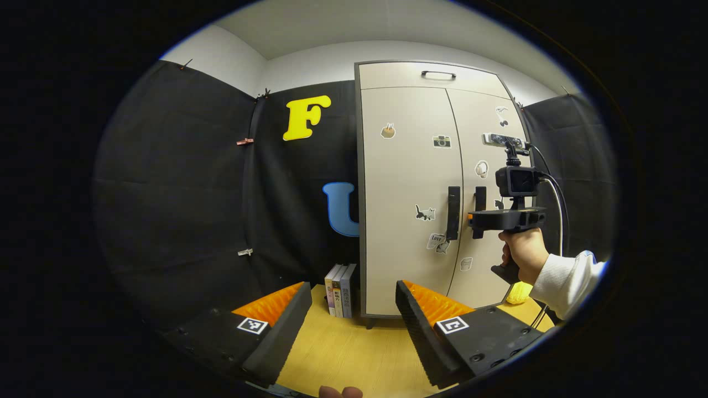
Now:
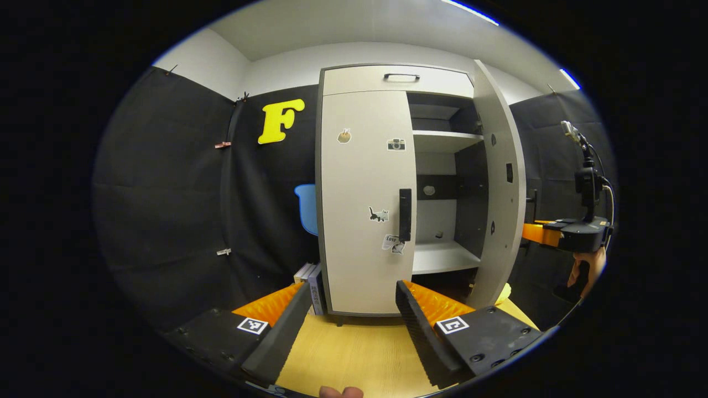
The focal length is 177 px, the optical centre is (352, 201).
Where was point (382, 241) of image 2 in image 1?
[427, 241]
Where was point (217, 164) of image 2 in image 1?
[239, 161]
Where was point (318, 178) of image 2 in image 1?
[361, 175]
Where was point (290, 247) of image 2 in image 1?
[316, 247]
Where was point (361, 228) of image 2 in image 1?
[406, 227]
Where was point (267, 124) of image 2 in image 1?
[292, 120]
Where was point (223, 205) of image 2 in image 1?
[245, 203]
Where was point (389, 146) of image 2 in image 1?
[435, 142]
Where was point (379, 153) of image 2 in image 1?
[424, 150]
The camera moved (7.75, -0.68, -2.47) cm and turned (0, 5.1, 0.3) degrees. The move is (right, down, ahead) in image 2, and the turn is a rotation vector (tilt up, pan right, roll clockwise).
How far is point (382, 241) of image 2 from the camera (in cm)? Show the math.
Match in image 1: (427, 241)
Lens distortion: too large to triangulate
Depth by eye: about 47.2 cm
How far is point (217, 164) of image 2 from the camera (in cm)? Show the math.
Match in image 1: (239, 161)
Lens distortion: too large to triangulate
Depth by eye: about 81.2 cm
